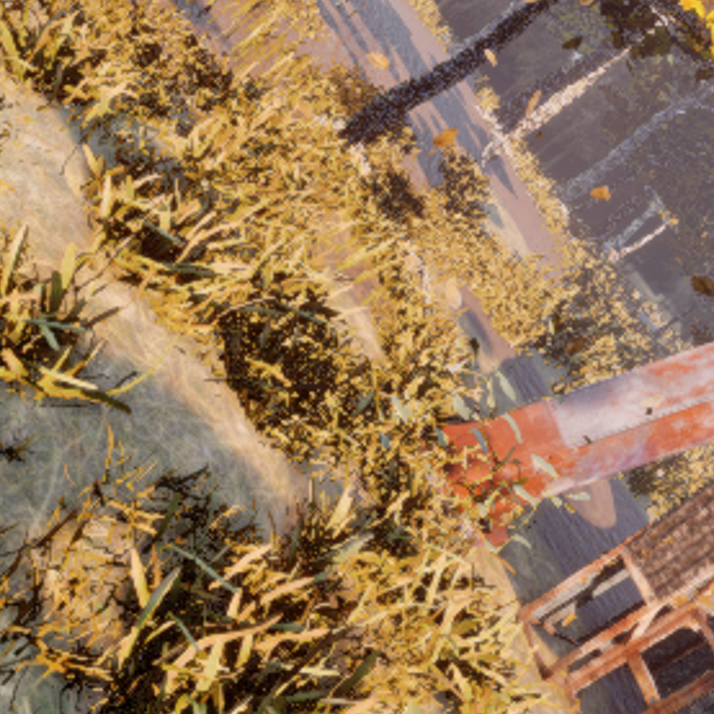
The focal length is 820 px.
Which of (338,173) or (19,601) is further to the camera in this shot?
(338,173)

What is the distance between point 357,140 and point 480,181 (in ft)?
41.5

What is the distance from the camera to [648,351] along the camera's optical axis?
52.1 m

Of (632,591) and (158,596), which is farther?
(632,591)

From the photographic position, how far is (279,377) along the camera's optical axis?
10.0m

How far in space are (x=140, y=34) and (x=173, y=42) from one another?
159 cm

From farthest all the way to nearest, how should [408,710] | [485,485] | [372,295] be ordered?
[372,295], [485,485], [408,710]

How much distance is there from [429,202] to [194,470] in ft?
53.4

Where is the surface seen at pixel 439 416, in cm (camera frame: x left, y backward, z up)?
(-149, -1463, -92)

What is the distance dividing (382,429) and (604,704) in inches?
257

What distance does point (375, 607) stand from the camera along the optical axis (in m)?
9.65

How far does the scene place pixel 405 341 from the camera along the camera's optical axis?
608 inches

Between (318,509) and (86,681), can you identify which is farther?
(318,509)

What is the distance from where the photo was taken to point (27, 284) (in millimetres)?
7227

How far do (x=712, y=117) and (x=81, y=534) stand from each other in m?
66.2

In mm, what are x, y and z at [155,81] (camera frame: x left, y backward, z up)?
(3096, -12529, 4323)

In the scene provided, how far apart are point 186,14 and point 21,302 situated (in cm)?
1092

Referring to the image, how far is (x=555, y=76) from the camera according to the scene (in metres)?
43.5

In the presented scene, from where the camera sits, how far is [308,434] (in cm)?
1044

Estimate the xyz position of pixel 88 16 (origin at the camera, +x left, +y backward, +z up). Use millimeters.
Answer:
(4131, -12401, 5302)

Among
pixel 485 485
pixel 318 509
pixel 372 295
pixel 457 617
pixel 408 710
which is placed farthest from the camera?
pixel 372 295

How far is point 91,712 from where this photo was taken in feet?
19.9

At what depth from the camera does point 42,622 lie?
6.02 metres
